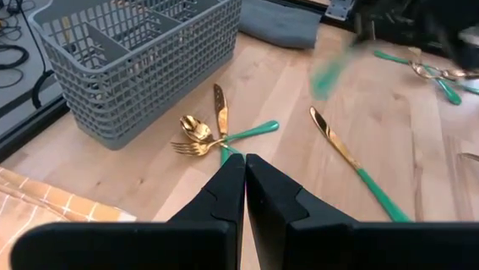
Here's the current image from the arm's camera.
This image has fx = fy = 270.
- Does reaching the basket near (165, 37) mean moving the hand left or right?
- left
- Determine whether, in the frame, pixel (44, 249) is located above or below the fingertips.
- below
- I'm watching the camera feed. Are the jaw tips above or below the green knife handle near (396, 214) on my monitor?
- above
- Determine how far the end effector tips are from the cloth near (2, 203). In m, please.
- 0.294 m
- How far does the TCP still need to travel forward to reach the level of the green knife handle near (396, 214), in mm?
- 178 mm
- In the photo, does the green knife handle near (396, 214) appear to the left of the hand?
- no
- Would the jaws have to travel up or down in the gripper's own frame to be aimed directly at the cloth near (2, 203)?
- down
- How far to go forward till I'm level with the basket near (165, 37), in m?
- 0.253 m
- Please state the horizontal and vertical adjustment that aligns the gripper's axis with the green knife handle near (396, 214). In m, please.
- 0.205 m to the right / 0.167 m down
